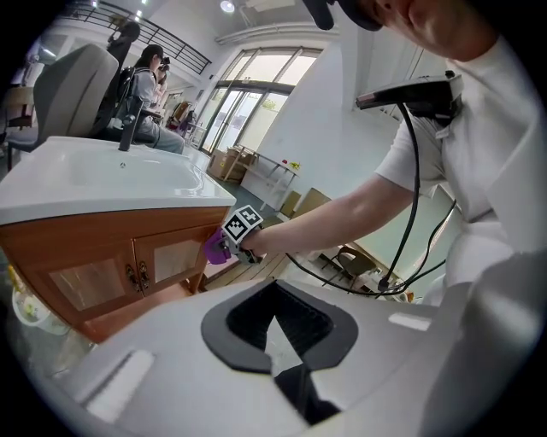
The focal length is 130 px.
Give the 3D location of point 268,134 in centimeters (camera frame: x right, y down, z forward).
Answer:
(-10.7, -186.2, 263.4)

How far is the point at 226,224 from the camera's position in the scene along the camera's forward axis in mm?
327

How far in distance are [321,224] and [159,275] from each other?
512 mm

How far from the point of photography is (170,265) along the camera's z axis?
347 millimetres

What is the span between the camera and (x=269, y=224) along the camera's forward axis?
204.2 centimetres

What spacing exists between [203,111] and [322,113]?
4607mm

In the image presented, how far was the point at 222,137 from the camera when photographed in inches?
142.81

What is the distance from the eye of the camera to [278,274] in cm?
129.6

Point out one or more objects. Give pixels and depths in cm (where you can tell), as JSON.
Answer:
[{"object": "sink", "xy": [85, 175]}, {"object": "cloth", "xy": [214, 247], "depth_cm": 39.3}, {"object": "dark tap", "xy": [129, 124]}]

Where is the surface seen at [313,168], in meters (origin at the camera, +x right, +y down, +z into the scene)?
(0.772, -0.934, 2.367)

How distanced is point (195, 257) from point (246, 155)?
2.54 meters

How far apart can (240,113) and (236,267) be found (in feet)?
14.27

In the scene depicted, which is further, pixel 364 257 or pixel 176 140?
pixel 364 257

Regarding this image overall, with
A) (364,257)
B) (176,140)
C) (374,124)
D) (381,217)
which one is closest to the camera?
(381,217)

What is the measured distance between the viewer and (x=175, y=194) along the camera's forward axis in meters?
0.26

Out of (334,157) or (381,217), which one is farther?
(334,157)

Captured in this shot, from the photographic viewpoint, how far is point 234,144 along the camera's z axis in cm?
340.1

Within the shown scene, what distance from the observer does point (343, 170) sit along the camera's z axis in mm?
2157
